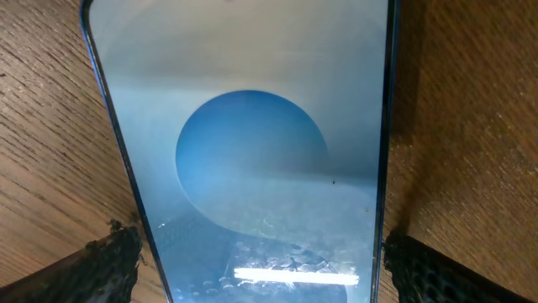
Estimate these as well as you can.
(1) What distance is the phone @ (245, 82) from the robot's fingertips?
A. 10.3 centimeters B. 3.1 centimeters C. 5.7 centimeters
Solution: C
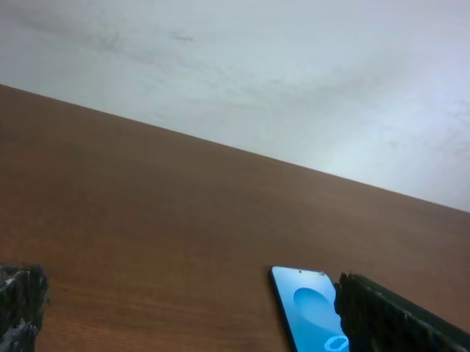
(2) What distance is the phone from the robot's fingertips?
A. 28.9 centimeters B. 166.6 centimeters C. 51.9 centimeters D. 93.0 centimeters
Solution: A
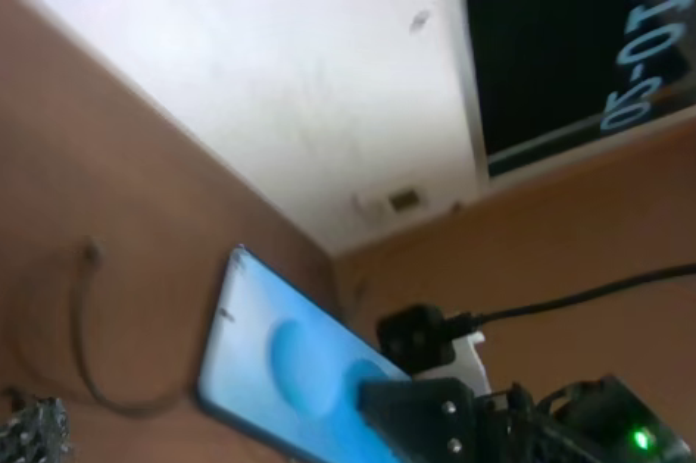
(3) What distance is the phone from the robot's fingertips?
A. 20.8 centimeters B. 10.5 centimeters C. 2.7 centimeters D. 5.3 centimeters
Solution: B
